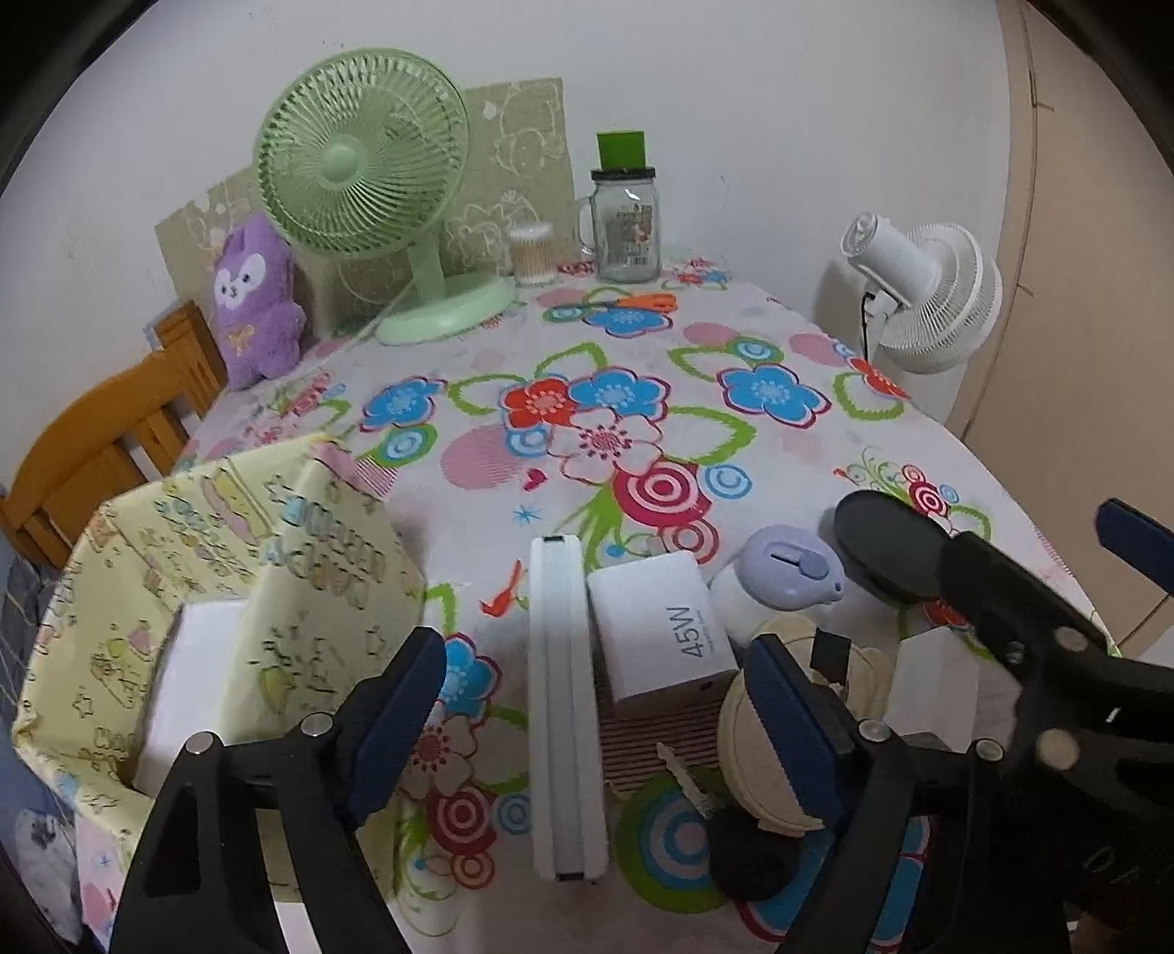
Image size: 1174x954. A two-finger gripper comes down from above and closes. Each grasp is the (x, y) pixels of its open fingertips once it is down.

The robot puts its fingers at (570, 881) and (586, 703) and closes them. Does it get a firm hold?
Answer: No

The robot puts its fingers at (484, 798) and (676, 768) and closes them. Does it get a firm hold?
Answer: Yes

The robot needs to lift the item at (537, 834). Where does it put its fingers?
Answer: [[515, 718], [632, 708]]

